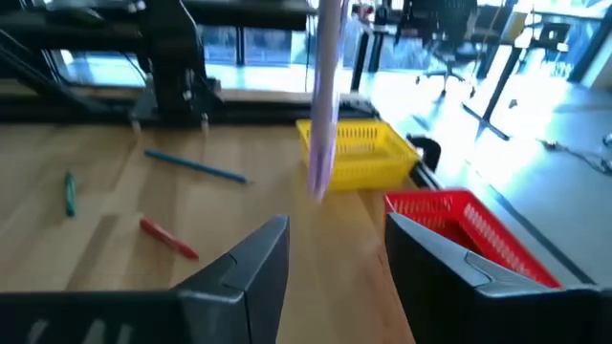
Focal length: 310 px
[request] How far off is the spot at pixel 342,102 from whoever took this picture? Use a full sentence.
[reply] The scene depth at the spot at pixel 342,102 is 64.2 cm.
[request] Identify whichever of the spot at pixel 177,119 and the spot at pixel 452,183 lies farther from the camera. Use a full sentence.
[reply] Comparing the spot at pixel 452,183 and the spot at pixel 177,119, the more distant object is the spot at pixel 452,183.
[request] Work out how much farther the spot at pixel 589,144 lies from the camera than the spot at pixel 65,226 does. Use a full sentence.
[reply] Subtracting the depth of the spot at pixel 65,226 from that of the spot at pixel 589,144 gives 243.8 cm.
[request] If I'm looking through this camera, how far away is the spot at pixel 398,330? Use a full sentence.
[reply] The camera sees the spot at pixel 398,330 at a depth of 27.2 cm.
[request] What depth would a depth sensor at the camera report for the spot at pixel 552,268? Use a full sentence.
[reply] Along the camera's viewing axis, the spot at pixel 552,268 is 149.2 cm out.
